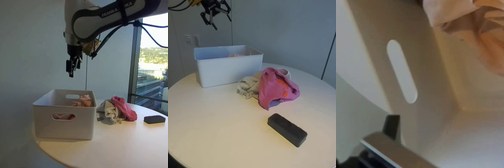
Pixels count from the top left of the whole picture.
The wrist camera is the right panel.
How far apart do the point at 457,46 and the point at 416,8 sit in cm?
9.2

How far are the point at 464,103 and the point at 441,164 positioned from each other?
0.451 feet

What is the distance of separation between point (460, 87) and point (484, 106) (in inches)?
2.13

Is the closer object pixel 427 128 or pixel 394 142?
pixel 394 142

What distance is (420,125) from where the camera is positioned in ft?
1.469

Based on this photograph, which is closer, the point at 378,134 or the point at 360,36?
the point at 378,134

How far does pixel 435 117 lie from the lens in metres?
0.479

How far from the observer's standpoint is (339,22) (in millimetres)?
588

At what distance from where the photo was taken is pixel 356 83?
647 mm

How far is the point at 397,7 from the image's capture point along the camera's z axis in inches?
16.69

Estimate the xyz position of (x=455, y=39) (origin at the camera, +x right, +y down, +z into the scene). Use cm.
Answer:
(5.9, -7.3, 47.8)

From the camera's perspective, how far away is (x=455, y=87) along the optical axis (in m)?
0.519

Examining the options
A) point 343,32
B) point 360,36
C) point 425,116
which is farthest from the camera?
point 343,32

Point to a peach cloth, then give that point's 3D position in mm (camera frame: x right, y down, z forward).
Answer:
[497,0], at (74, -79, 275)

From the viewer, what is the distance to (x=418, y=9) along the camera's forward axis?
46.2cm

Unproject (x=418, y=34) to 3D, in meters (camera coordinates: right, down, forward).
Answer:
(-0.002, -0.078, 0.460)

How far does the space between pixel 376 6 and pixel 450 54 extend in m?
0.162

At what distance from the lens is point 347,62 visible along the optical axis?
2.065 ft
